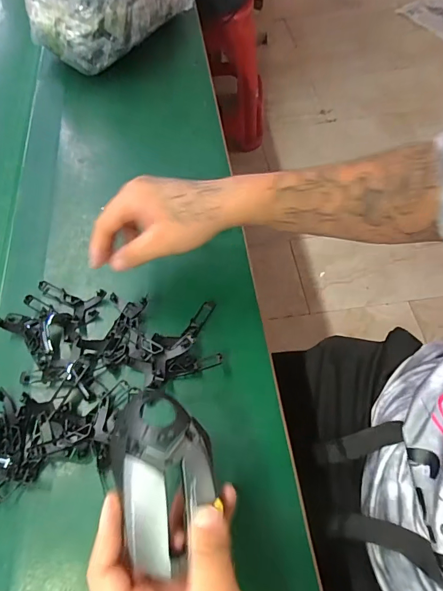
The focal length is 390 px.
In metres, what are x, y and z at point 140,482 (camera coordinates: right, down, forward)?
(-0.053, 0.122, 0.249)

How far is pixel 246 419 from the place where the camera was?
0.39m

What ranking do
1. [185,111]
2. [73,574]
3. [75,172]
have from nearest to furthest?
[73,574] → [75,172] → [185,111]

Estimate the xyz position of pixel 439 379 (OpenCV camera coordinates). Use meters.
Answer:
(0.190, 0.074, 0.357)

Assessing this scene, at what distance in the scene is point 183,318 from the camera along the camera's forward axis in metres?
0.44

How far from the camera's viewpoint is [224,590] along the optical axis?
0.22m

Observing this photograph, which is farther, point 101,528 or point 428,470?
point 428,470

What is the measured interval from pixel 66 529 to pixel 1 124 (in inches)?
23.50

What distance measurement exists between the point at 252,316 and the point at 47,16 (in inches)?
21.77

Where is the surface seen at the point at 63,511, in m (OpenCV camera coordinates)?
(-0.140, 0.191, 0.332)

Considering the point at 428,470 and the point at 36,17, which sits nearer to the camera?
the point at 428,470

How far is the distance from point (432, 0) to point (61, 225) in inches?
90.48

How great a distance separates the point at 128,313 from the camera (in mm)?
429

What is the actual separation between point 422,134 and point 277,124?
58.7cm

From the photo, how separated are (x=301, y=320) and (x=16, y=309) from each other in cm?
95.5

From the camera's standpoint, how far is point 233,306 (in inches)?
17.68

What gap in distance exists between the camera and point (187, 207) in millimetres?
349

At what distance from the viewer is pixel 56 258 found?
0.47 m

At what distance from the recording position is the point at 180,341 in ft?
1.34

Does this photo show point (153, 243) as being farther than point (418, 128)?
No

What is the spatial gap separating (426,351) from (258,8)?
6.337 ft

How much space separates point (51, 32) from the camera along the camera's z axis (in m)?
0.60

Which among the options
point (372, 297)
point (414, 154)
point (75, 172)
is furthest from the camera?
point (372, 297)
